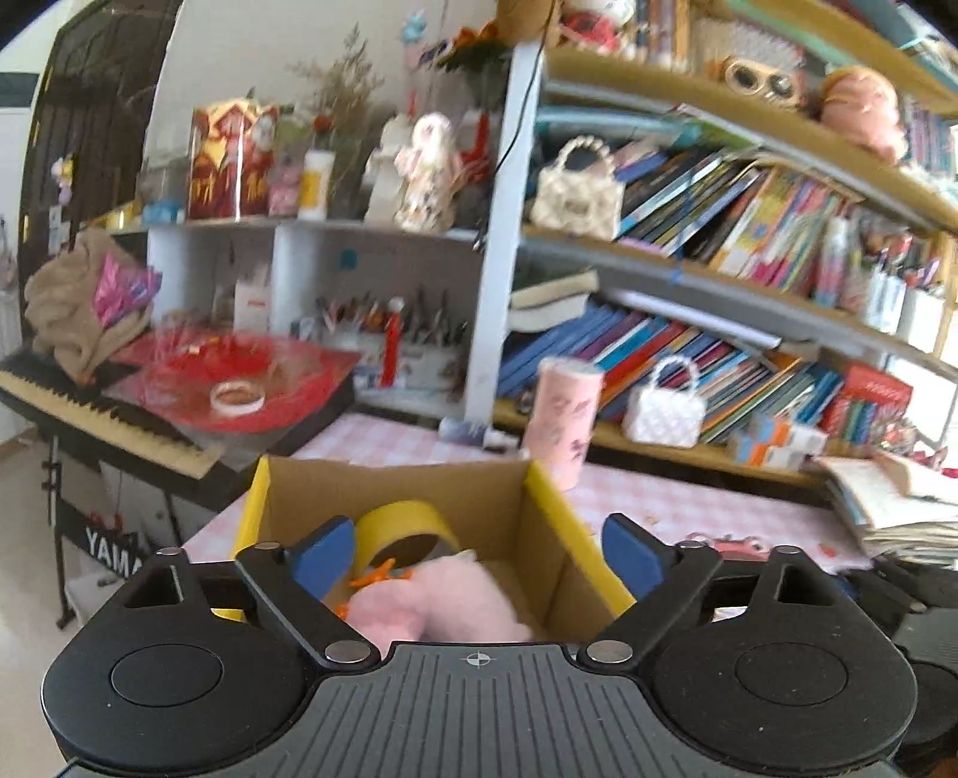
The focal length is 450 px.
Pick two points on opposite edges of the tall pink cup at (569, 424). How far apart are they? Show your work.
Actual span ≈ 7.9 cm
Edges: (531, 416), (591, 429)
Apparent span = √((591 - 531)² + (429 - 416)²) = 61 px
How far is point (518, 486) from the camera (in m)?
0.398
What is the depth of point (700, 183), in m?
0.562
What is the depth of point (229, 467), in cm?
46.0
